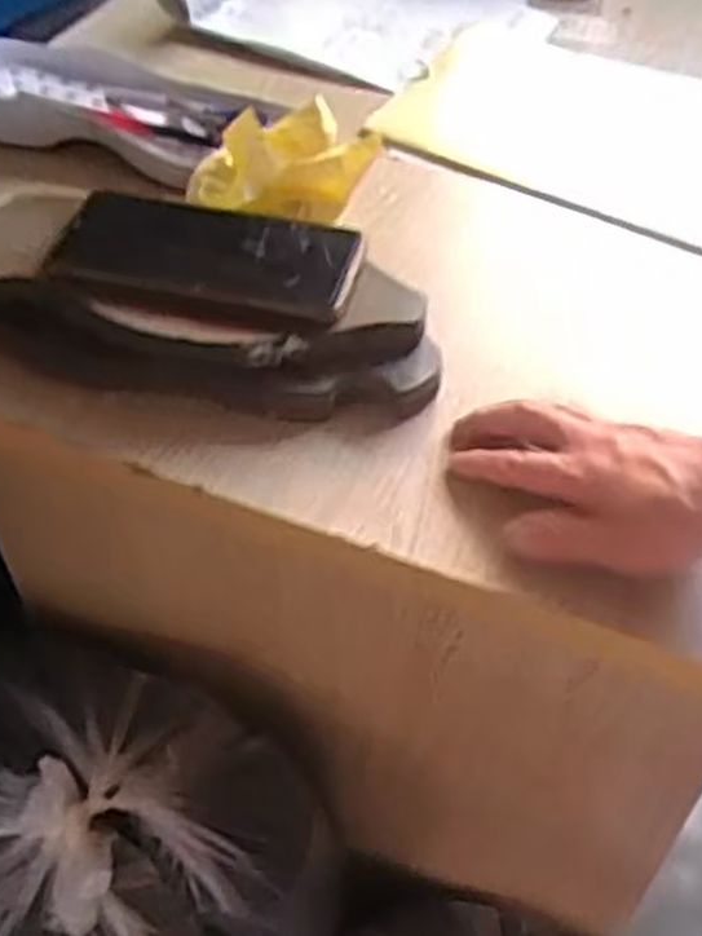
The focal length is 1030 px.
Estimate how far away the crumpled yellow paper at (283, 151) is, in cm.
65.3
